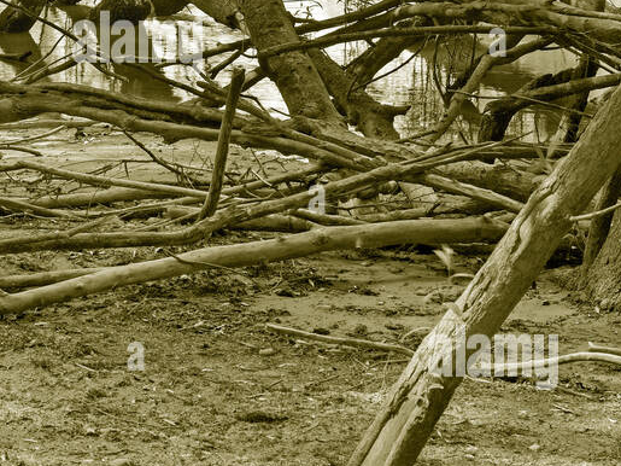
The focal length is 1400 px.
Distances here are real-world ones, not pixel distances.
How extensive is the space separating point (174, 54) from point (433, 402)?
7.62m

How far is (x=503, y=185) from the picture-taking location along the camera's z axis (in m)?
5.32

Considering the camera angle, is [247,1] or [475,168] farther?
[247,1]

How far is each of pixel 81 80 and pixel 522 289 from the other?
751 centimetres

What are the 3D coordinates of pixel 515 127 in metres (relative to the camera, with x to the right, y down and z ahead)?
(1.25, -0.65, 8.77)

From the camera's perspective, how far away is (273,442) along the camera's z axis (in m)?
3.58

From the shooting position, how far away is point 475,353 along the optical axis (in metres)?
3.29

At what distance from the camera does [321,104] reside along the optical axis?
6.00 meters

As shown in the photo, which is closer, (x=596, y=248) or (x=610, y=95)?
(x=610, y=95)

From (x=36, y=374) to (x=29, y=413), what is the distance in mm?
300

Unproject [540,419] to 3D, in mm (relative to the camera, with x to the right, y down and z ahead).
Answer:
(599, 485, 3864)

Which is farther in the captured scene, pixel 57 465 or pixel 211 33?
pixel 211 33

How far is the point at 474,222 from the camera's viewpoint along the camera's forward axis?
5.02m

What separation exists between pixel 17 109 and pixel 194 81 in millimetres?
1644

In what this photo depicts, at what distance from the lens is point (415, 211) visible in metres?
5.28

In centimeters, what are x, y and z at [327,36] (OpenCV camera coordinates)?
(8, -87, 622)

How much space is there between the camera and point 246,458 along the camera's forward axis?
3465 mm

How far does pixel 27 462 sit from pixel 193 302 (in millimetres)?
1476

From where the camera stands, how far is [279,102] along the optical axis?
948cm

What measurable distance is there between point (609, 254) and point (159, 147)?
2923 millimetres

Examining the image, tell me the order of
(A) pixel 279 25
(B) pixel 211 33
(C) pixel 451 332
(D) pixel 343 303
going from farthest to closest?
(B) pixel 211 33 > (A) pixel 279 25 > (D) pixel 343 303 > (C) pixel 451 332

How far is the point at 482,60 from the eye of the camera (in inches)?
245

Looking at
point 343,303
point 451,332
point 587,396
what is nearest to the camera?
point 451,332
